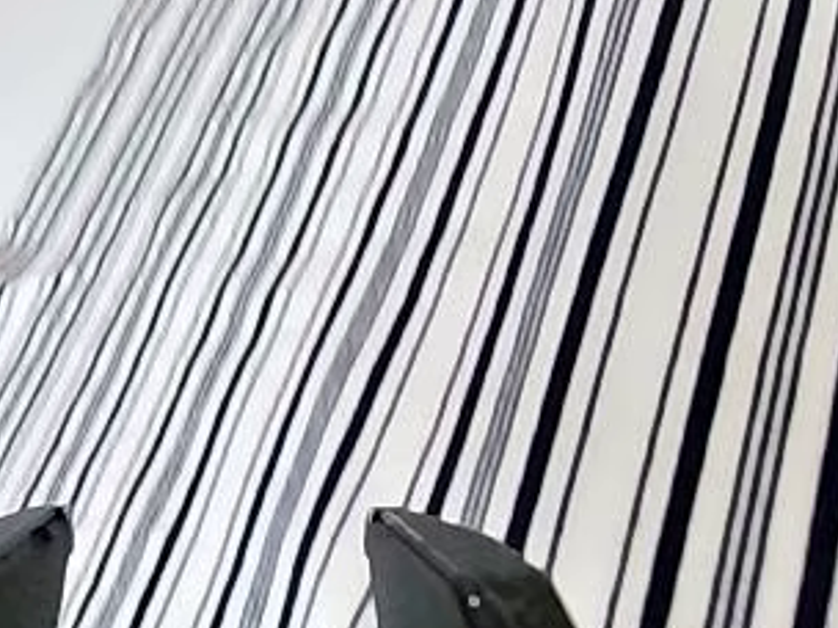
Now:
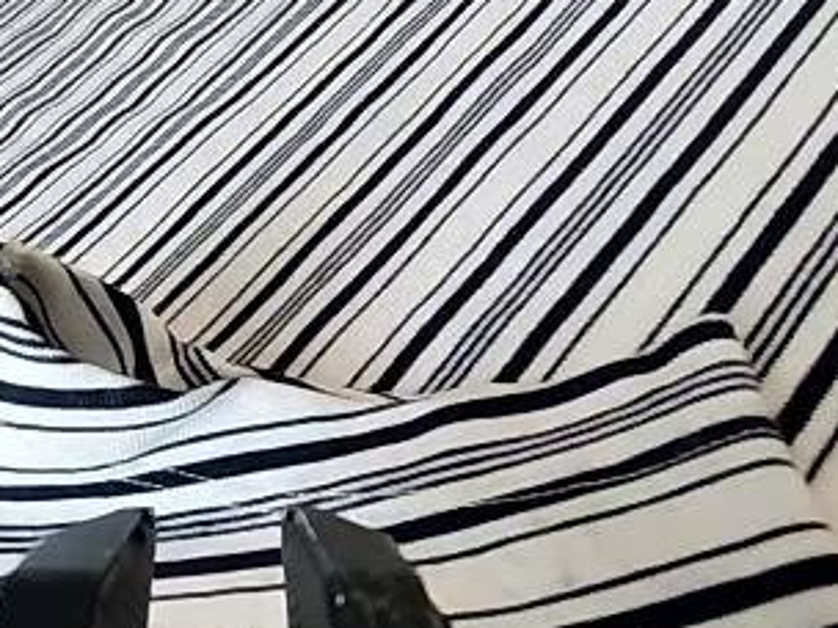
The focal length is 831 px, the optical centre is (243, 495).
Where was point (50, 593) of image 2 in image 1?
on the gripper
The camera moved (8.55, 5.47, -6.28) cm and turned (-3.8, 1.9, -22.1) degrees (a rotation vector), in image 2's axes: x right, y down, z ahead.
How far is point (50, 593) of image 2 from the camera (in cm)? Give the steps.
Match in image 1: it moves with the camera, so can't triangulate
Depth ≈ 7.3 cm
